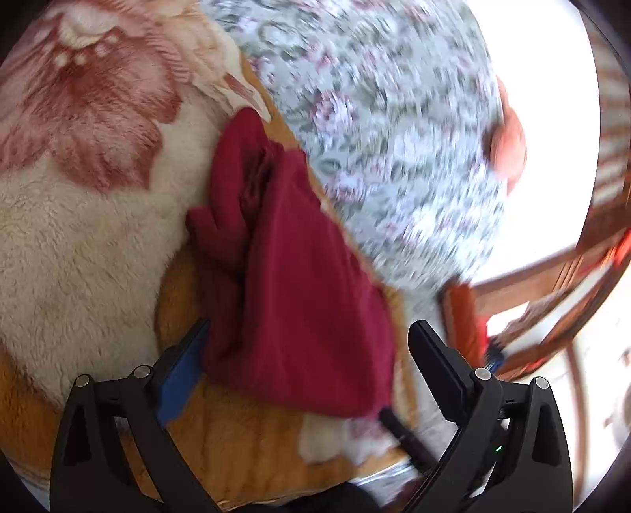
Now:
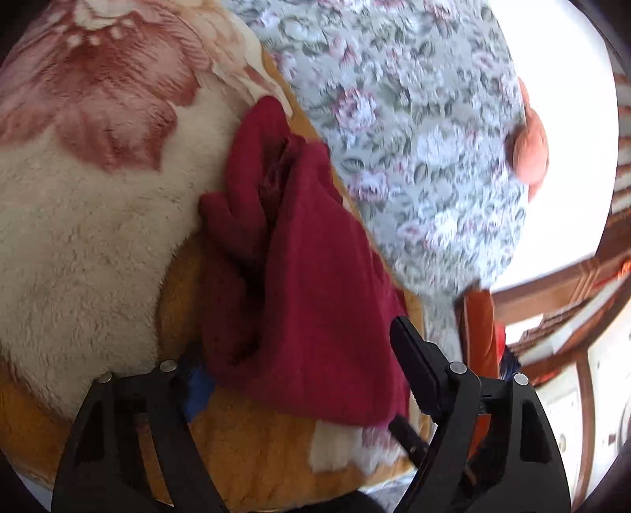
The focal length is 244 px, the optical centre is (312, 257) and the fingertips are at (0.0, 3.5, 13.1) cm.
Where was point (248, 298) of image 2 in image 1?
[234, 302]
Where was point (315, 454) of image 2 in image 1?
[305, 446]
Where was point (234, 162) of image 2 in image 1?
[217, 176]
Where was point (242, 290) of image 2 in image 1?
[233, 295]
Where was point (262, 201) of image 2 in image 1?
[243, 212]
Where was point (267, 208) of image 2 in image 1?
[247, 218]
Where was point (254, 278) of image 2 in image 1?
[239, 284]
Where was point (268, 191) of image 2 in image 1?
[249, 202]
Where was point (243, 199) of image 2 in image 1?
[226, 211]
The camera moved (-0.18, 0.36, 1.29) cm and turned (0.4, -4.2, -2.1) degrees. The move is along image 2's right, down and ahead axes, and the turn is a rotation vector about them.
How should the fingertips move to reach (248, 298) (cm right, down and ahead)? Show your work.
Same point in image 1: (234, 302)
Lens distortion: small
Corrected for the turn = (234, 302) rotated by (-0.4, 4.2, 2.1) degrees = (252, 300)
Shift in x = 252 - 248 = 4 px, too small to triangulate
Depth: about 11.8 cm
Right of the camera = (x - centre x) * depth / focal length = (248 - 312) * 11.8 / 244 = -3.1 cm
Down from the camera = (y - centre y) * depth / focal length = (298 - 257) * 11.8 / 244 = 2.0 cm
Offset = (right, down, depth) - fingertips = (-3.1, 2.0, 11.8) - (0.0, 3.5, 13.1) = (-3.1, -1.5, -1.3) cm
Would closing now pinch that exact spot? maybe
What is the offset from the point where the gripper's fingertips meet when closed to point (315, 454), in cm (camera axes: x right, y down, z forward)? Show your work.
Same point in image 1: (305, 446)
Lens distortion: too large to triangulate
Depth: about 13.9 cm
Right of the camera: about 0.2 cm
Down from the camera: about 14.8 cm
Offset = (right, down, depth) - fingertips = (0.2, 14.8, 13.9) - (0.0, 3.5, 13.1) = (0.2, 11.3, 0.8) cm
Would closing now pinch that exact spot? no
